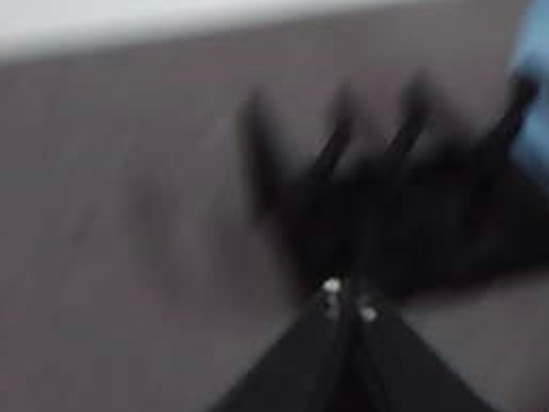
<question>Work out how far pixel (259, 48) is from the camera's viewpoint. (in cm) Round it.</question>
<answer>Pixel (259, 48) sits about 77 cm away.</answer>
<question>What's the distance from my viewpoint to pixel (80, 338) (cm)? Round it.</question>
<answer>Around 50 cm.</answer>
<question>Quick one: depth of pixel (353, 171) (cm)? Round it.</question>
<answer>Depth: 57 cm.</answer>
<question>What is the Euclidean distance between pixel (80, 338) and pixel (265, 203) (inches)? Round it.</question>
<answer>I get 5 in.</answer>
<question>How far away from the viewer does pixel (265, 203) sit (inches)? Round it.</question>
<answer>The camera is 22 in from pixel (265, 203).</answer>
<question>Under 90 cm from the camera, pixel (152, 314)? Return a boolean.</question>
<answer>true</answer>
